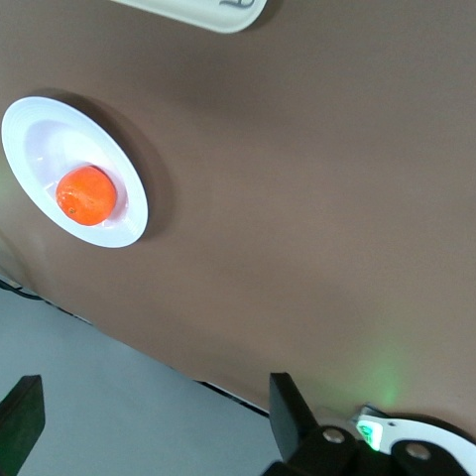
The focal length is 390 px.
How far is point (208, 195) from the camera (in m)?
0.43
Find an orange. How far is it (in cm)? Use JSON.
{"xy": [86, 193], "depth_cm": 46.2}
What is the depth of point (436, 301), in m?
0.38
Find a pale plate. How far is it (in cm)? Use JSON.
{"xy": [218, 15], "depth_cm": 29.5}
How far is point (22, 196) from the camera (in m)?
0.63
